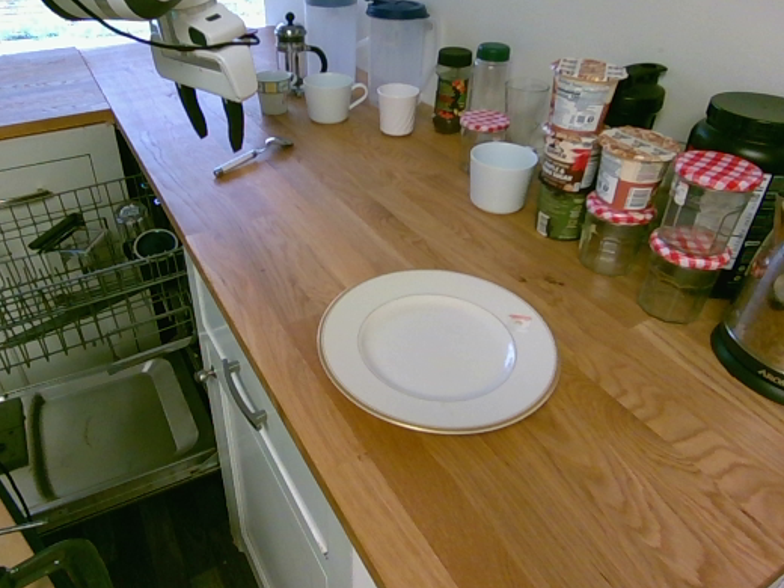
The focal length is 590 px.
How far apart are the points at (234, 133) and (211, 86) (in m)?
0.078
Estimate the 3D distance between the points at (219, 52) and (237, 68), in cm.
3.2
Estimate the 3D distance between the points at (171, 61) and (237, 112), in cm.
13.2
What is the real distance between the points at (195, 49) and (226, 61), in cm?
7.0
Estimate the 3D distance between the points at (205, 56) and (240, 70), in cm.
6.3
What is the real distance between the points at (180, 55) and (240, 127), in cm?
13.5
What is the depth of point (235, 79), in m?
0.808
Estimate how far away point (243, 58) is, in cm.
80.9
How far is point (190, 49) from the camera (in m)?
0.830
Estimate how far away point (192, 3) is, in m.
0.784
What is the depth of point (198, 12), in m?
0.793
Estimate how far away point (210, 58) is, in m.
0.827
